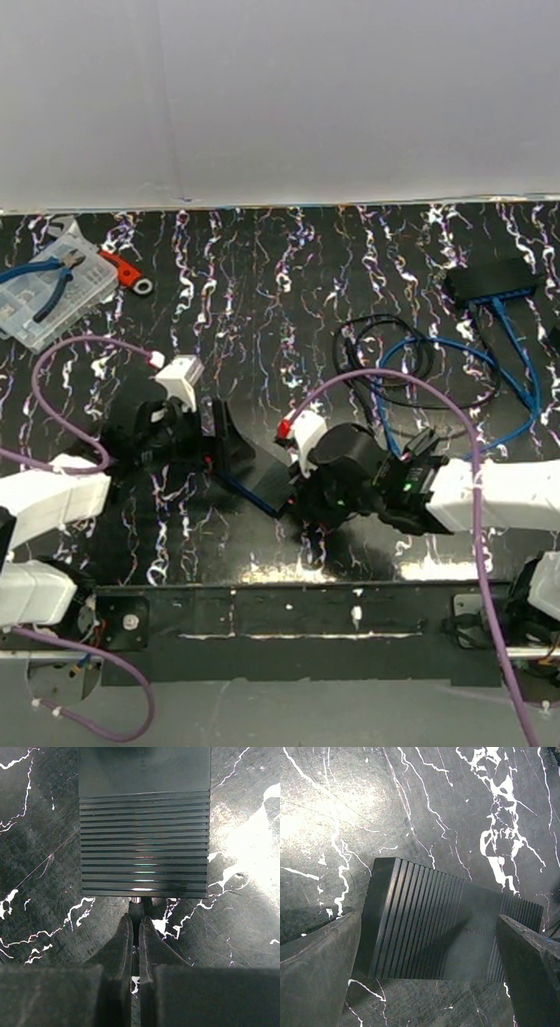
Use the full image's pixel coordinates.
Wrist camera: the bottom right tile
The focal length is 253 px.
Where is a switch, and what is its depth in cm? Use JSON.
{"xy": [421, 904], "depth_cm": 14.5}
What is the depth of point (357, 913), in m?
0.15
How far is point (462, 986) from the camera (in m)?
0.20
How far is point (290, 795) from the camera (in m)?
0.13
